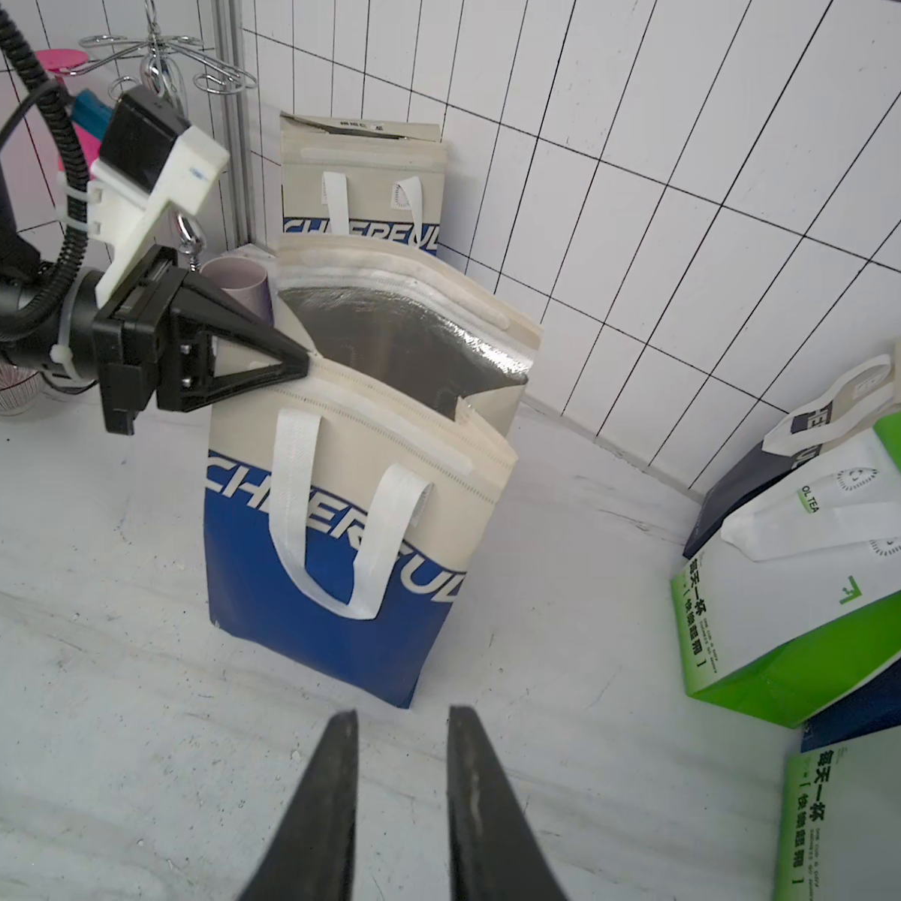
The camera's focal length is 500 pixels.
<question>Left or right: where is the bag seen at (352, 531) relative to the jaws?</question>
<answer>Left</answer>
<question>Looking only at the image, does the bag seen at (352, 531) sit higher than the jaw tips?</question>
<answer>Yes</answer>
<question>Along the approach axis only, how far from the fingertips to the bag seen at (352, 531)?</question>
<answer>208 mm</answer>
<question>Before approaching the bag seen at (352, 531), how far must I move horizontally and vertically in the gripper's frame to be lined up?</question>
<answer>Left by 36 mm, down by 102 mm</answer>
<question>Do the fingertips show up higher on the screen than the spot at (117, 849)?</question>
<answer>Yes</answer>
